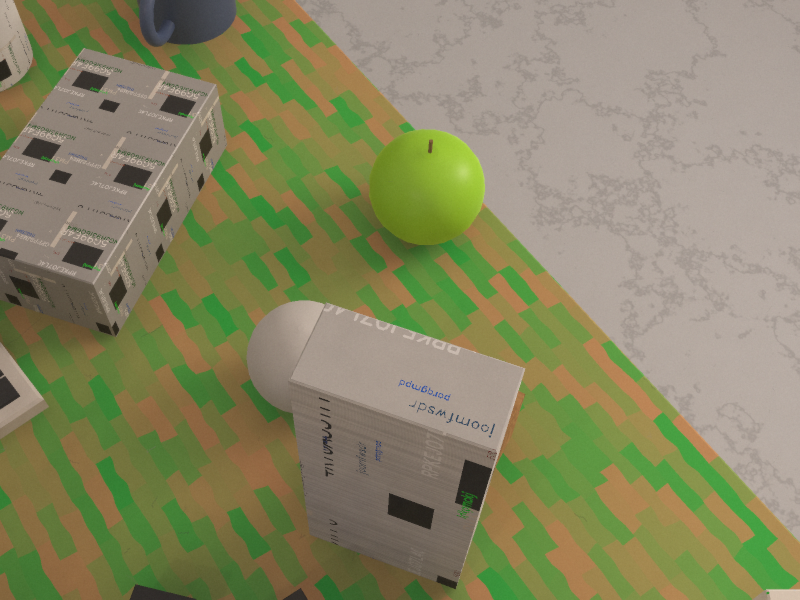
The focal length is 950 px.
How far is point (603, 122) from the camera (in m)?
1.765
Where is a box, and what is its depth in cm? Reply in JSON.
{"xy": [397, 440], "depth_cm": 38.6}
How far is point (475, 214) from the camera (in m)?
0.617
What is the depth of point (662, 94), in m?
1.809
